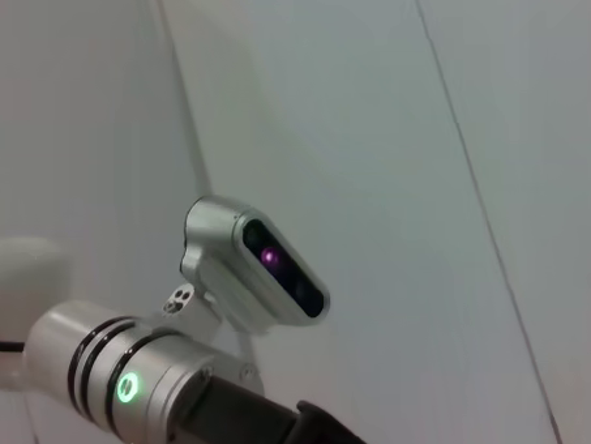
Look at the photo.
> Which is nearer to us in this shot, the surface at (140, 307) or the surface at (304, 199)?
the surface at (304, 199)
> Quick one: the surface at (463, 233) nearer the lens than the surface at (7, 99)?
yep
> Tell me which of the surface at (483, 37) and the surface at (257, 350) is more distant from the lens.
the surface at (257, 350)
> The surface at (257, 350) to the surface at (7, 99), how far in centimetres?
58.5cm
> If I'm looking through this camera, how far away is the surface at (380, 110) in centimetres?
74.6cm
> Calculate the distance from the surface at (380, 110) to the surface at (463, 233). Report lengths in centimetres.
15.5cm
